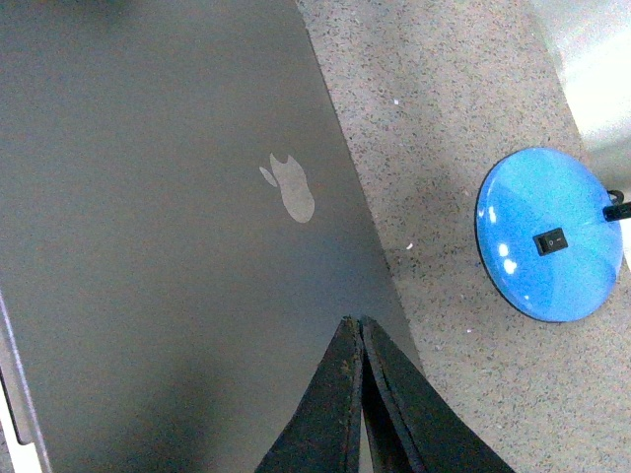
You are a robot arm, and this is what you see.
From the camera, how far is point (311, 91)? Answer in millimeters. 252 mm
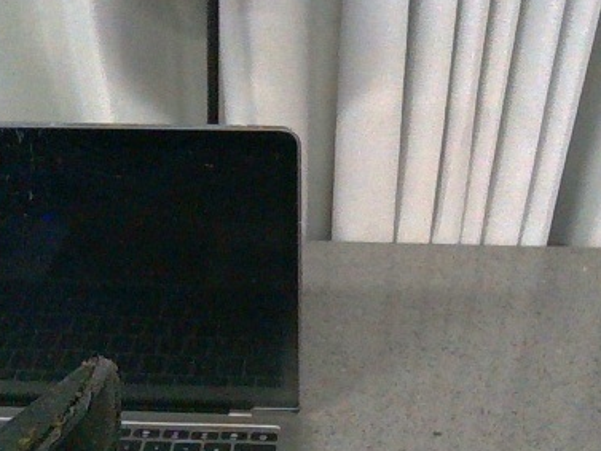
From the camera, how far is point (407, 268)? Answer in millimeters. 598 mm
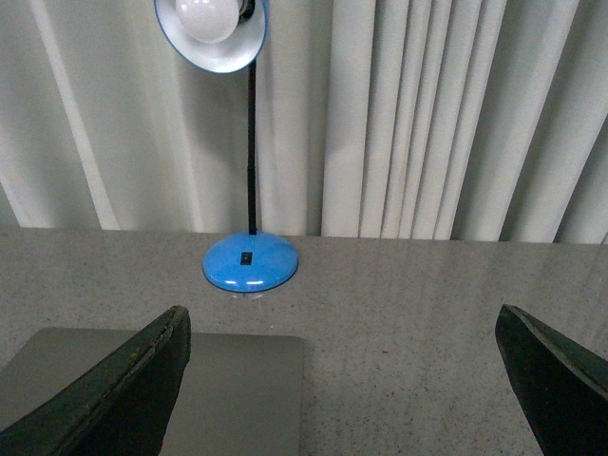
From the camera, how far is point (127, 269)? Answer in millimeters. 555 mm
